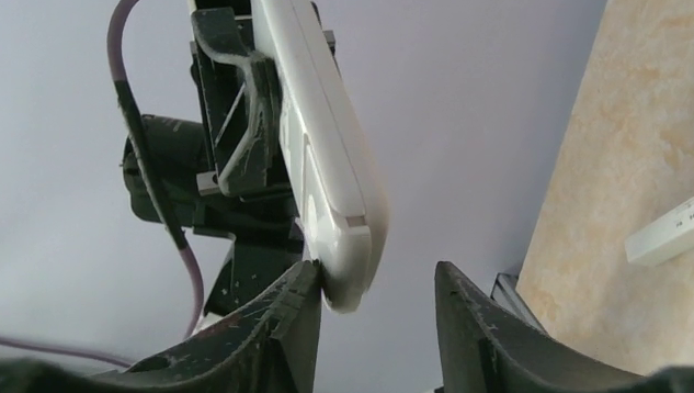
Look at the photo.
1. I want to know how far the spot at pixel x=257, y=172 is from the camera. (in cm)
21.1 cm from the camera.
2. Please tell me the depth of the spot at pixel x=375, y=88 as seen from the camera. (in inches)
Maybe 26.0 in.
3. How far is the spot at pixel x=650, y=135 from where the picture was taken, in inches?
Roughly 17.6 in from the viewpoint.
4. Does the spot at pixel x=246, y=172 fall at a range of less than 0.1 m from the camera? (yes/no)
no
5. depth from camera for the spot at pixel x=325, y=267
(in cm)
Close to 14.1 cm.
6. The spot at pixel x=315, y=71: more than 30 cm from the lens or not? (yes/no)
no
